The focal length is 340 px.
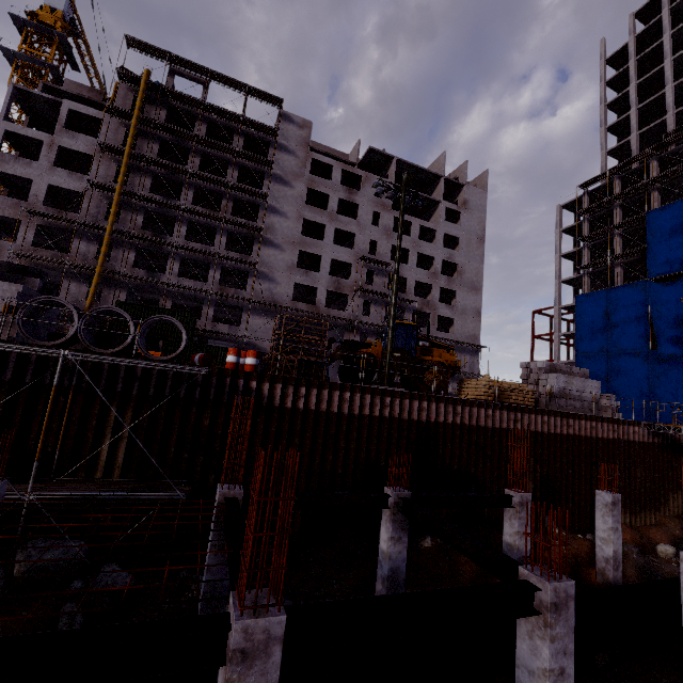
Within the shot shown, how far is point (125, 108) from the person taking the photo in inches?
1367

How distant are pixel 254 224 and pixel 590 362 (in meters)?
43.2

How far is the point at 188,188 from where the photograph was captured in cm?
3591

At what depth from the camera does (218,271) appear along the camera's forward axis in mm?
36344

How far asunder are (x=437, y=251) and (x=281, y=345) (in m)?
38.9

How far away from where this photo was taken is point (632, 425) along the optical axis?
70.8ft

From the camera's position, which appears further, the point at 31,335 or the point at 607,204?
the point at 607,204

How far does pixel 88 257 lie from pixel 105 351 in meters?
26.6

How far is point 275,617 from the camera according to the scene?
4027 millimetres

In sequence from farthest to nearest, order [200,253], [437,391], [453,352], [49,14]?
[49,14]
[200,253]
[453,352]
[437,391]

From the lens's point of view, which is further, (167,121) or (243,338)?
(167,121)

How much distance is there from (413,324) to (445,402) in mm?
5401

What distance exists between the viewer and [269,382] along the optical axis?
13.6m

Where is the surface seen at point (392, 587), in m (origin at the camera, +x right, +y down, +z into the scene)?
(1.47, 7.12, 9.88)

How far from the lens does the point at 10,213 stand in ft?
99.6

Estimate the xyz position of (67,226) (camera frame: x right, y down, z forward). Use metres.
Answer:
(-25.51, -10.69, 31.83)

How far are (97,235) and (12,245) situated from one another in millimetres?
6510

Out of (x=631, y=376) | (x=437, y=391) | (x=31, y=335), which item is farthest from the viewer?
(x=631, y=376)

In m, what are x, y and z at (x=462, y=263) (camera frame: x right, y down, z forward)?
(17.32, -11.22, 48.84)

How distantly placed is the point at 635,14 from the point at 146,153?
71352 millimetres

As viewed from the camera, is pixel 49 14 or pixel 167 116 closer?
pixel 167 116

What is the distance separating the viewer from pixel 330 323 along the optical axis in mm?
40562

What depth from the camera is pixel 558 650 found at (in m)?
5.53
